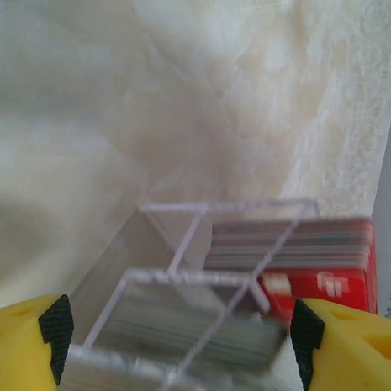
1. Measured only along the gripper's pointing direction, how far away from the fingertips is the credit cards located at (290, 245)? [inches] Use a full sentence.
The credit cards located at (290, 245) lies ahead of the gripper tips, along the gripper axis, by 0.9 inches.
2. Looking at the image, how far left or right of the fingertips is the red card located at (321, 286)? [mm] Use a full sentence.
The arm's lateral step to align the jaws with the red card located at (321, 286) is 44 millimetres to the right.
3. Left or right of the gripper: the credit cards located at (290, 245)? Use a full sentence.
For alignment with the credit cards located at (290, 245), the direction of travel is right.
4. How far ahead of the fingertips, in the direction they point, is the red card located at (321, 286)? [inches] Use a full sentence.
Counting only the direction the gripper points, the red card located at (321, 286) is ahead of the jaw tips by 0.4 inches.
